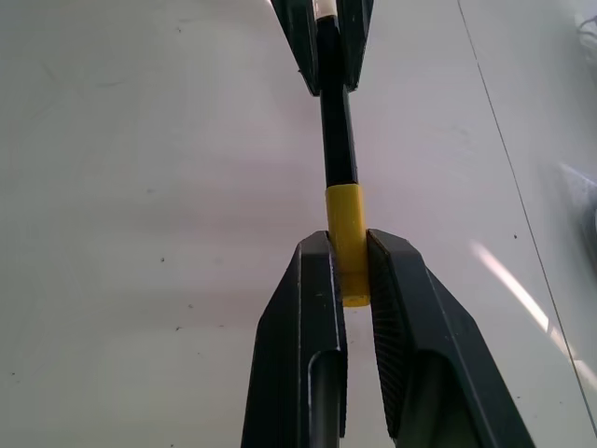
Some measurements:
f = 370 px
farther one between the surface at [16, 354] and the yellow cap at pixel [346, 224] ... The surface at [16, 354]
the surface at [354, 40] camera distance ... 113 millimetres
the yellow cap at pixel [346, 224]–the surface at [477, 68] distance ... 350 millimetres
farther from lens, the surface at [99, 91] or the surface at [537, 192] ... The surface at [537, 192]
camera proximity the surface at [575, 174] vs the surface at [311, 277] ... The surface at [311, 277]
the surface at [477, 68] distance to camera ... 362 millimetres
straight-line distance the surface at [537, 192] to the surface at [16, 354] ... 386 millimetres
